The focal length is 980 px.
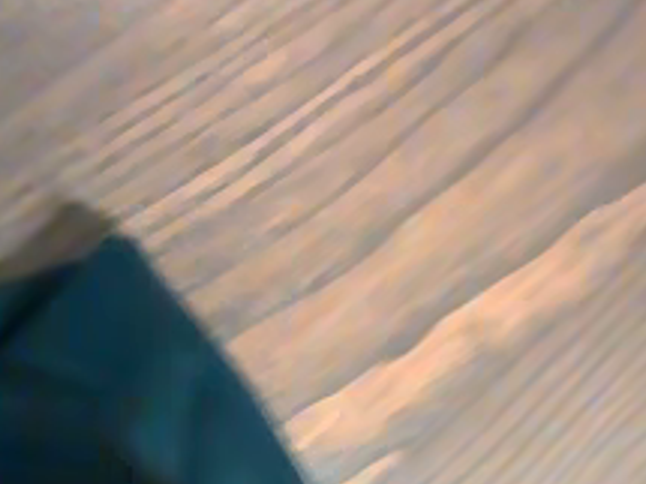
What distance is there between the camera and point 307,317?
25.1 cm

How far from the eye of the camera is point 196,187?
0.252 meters

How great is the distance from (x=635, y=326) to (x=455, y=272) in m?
0.055

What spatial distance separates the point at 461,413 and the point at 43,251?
0.114 m

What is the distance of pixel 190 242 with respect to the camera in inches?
9.76

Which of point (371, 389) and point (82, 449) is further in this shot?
point (371, 389)

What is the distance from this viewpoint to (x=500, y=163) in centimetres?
27.6

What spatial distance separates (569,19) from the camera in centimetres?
29.3

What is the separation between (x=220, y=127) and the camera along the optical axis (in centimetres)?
25.8

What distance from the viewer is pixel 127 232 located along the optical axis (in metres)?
0.244

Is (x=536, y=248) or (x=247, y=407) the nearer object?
(x=247, y=407)

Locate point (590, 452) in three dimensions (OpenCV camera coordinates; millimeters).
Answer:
(72, 57, 261)

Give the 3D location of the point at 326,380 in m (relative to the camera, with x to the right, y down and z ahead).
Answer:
(0.001, 0.035, 0.247)

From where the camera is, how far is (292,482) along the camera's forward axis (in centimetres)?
23.4

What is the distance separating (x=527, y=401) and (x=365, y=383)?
0.046 meters

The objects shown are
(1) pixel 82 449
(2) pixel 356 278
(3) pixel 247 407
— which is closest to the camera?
(1) pixel 82 449

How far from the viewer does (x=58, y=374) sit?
224 millimetres

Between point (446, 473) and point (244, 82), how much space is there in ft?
0.377

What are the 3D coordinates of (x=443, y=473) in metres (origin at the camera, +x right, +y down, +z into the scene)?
(0.031, 0.060, 0.249)

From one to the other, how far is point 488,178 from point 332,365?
69 millimetres

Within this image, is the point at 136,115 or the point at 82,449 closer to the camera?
the point at 82,449

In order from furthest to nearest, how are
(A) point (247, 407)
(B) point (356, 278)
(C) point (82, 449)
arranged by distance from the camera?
(B) point (356, 278), (A) point (247, 407), (C) point (82, 449)

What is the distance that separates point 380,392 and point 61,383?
80mm
